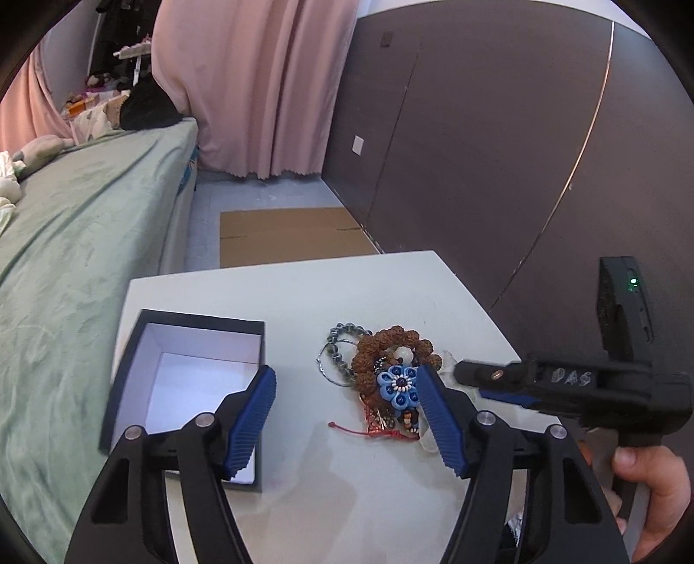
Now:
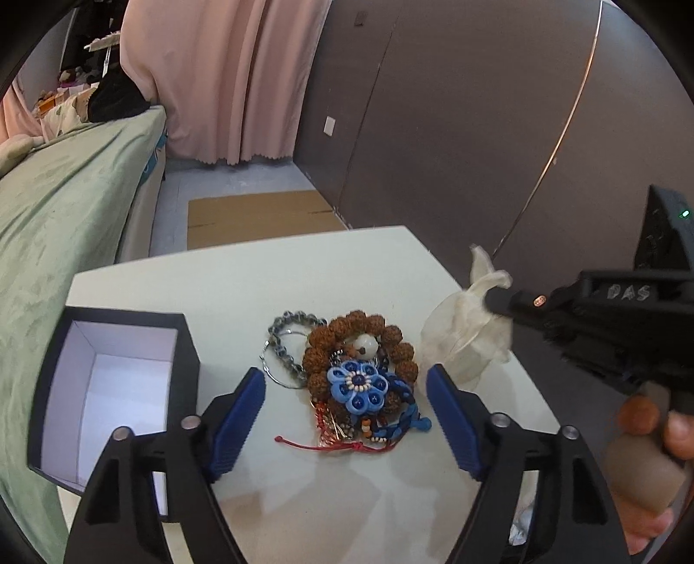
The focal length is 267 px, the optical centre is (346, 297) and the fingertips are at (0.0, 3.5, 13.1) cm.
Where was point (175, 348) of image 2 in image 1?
[259, 351]
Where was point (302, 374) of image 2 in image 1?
[354, 377]
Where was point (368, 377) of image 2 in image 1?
[410, 379]
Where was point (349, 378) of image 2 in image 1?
[394, 381]
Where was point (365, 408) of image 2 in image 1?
[407, 405]
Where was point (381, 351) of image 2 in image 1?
[416, 360]
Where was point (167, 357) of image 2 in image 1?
[244, 359]
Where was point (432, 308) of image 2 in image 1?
[458, 327]
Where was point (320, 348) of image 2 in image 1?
[367, 353]
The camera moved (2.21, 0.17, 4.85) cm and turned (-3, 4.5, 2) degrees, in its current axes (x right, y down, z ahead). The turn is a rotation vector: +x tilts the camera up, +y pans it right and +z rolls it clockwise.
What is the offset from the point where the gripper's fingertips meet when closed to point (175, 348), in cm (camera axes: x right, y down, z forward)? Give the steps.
In image 1: (259, 351)
Lens distortion: too large to triangulate
Depth by eye ≈ 12.1 cm
Right of the camera ≈ -9.3 cm
Down from the camera ≈ 2.8 cm
From the fingertips = (right, down, depth) - fingertips = (-9.3, 2.8, 12.1) - (0.0, 3.5, 13.1) = (-9.3, -0.7, -1.0) cm
Would closing now pinch that exact spot? no
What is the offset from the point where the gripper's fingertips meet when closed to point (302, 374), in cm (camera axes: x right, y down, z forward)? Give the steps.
In image 1: (354, 377)
Lens distortion: small
Without the rotation = (354, 377) rotated by (3, -4.5, -2) degrees = (336, 362)
Parallax in x = 336 - 302 = 34 px
Pixels from centre = 336 - 346 = -10 px
Depth = (focal length · move right - pixels from centre · move ahead) / parallax = (267 · 2.21 - (-10) · 4.85) / 34 = (590.07 - (-48.5)) / 34 = 638.57 / 34 = 18.8 cm
Right of the camera ≈ -3.2 cm
Down from the camera ≈ 5.7 cm
From the fingertips = (right, down, depth) - fingertips = (-3.2, 5.7, 18.8) - (0.0, 3.5, 13.1) = (-3.2, 2.2, 5.7) cm
Would closing now pinch that exact spot? no
